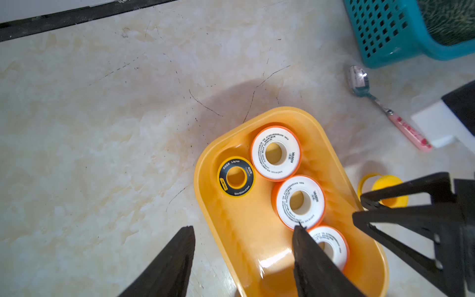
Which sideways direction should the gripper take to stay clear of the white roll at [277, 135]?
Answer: Left
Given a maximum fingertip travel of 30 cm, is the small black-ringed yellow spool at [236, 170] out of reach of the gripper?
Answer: No
